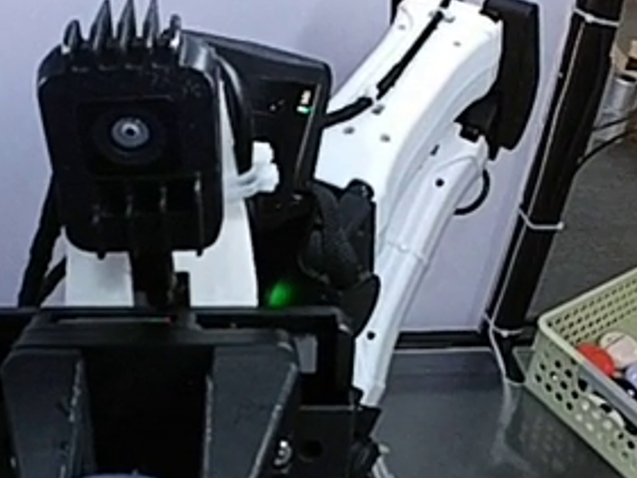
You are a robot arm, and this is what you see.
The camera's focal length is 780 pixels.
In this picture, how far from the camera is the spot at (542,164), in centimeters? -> 69.8 cm
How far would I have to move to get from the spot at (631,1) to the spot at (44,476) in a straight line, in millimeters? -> 619 mm
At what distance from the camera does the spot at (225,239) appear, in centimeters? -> 19.9 cm
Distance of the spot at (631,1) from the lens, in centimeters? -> 60.9 cm
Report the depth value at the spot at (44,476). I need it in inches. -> 5.7 in
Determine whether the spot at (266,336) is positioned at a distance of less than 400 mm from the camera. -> yes
